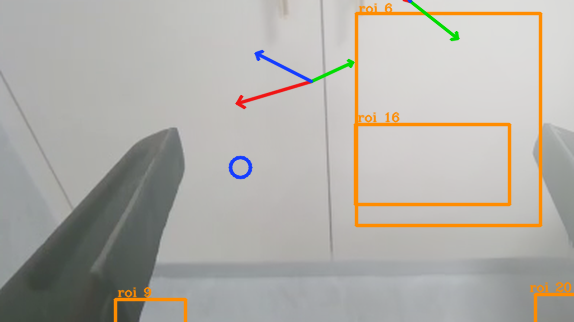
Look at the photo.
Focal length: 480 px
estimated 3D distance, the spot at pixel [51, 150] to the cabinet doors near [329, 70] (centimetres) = 40
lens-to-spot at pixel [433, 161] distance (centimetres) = 67
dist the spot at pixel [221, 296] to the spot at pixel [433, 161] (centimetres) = 50
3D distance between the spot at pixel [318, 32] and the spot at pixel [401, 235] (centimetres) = 40
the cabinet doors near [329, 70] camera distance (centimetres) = 58
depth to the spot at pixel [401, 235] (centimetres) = 78
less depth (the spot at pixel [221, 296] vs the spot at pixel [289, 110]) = spot at pixel [289, 110]
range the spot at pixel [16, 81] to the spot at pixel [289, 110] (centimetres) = 34
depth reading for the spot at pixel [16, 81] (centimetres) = 61
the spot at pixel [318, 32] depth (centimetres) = 55
